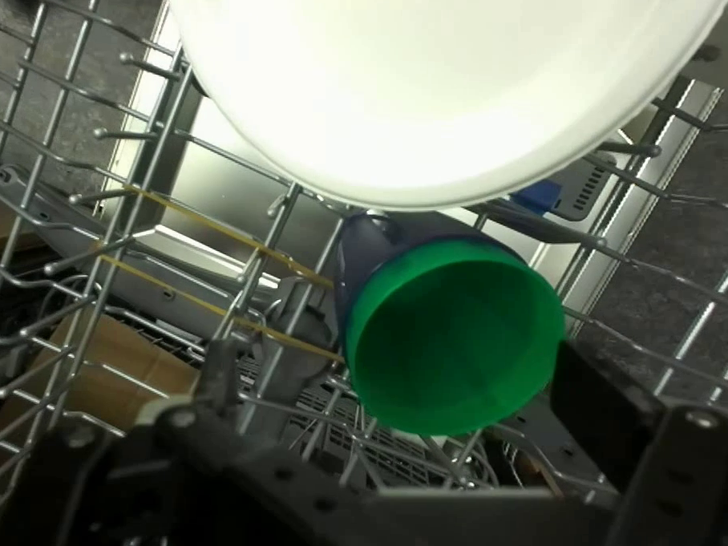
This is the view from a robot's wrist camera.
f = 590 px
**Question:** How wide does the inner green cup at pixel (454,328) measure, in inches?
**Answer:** About 3.1 inches.

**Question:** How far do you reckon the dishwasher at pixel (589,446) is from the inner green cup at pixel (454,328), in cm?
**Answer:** Around 9.9 centimeters, point to point.

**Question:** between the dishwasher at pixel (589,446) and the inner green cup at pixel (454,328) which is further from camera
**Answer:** I think the inner green cup.

